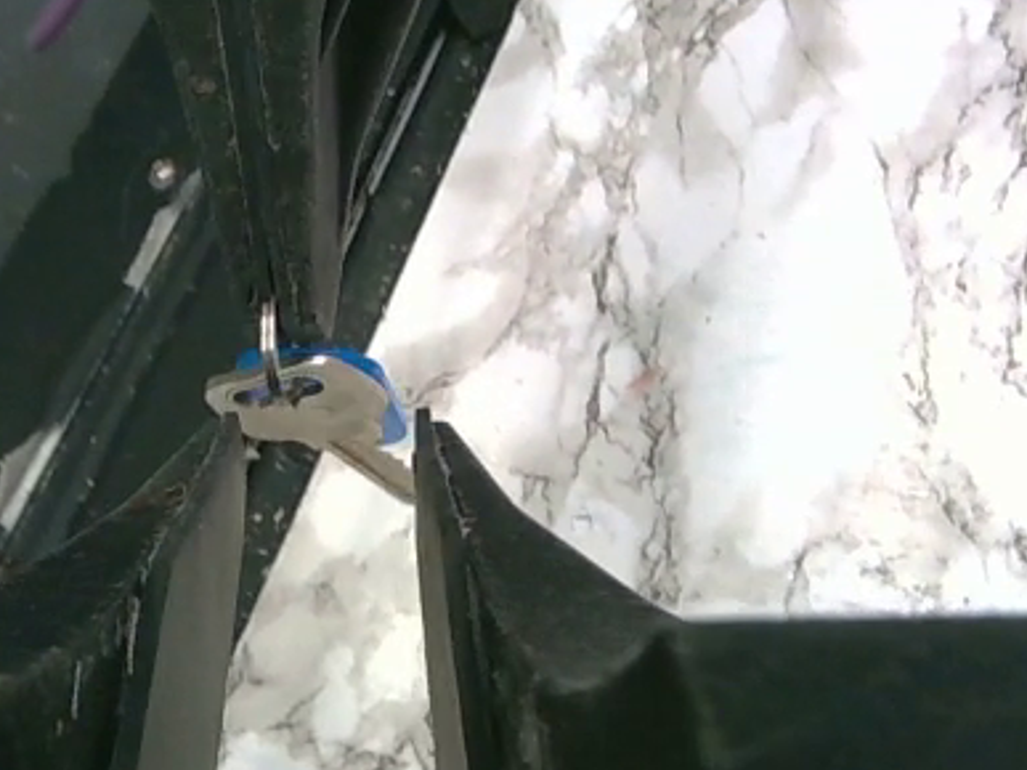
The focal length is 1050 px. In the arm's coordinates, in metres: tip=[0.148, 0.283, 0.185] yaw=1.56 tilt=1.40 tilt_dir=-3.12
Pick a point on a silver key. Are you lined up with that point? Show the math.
Silver key: pixel (330, 410)
Where the gripper would land, going straight down: (328, 448)
Error right in the image ≈ 0.001 m
Error up in the image ≈ 0.005 m
Image right, in the arm's axes = (cos(yaw), sin(yaw)) = (cos(1.56), sin(1.56)) = (0.011, 1.000)
Image up, in the arm's axes = (-sin(yaw), cos(yaw)) = (-1.000, 0.011)
Move = error right * image right + error up * image up = 0.001 * (0.011, 1.000) + 0.005 * (-1.000, 0.011) = (-0.005, 0.001) m
New position = tip + move = (0.148, 0.283) + (-0.005, 0.001) = (0.143, 0.284) m
Length of the move = sqrt((-0.005)^2 + 0.001^2) = 0.005 m
Lined up (within 0.02 m)? 0.005 < 0.02, so yes
